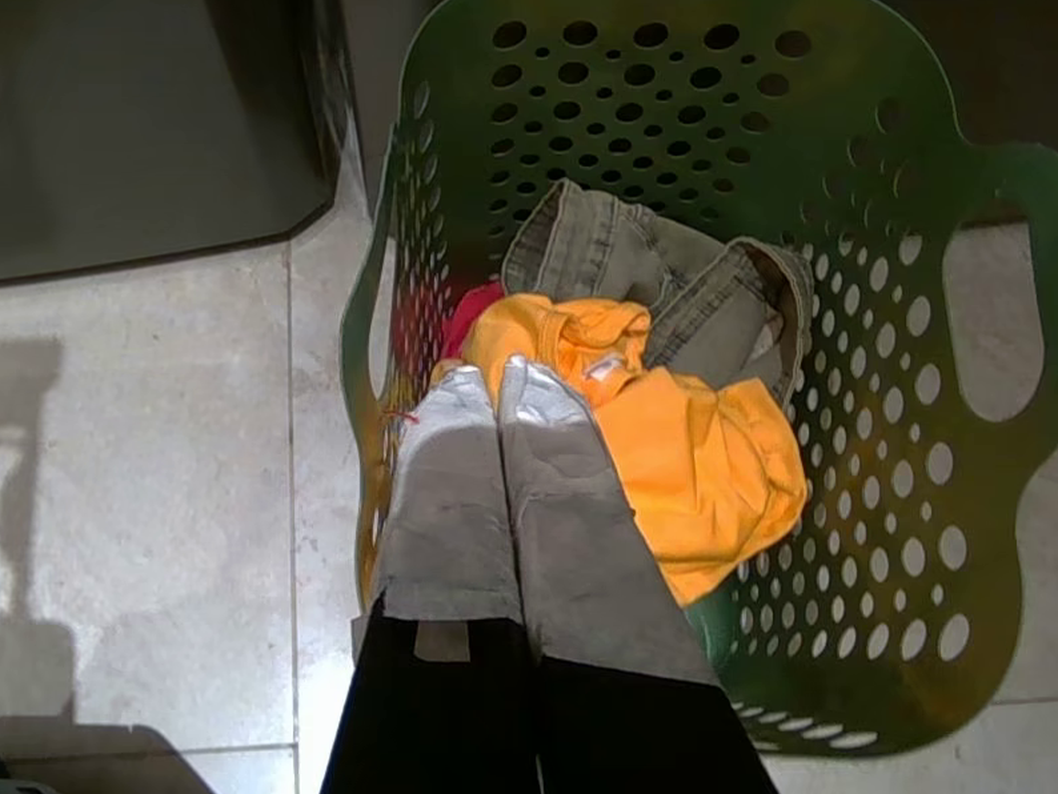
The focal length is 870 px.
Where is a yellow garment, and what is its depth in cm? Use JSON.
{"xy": [701, 444], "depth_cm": 49.5}
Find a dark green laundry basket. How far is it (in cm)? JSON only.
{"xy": [736, 97], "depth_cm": 51.3}
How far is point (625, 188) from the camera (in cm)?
59.8
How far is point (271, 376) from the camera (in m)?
0.70
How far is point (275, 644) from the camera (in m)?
0.64
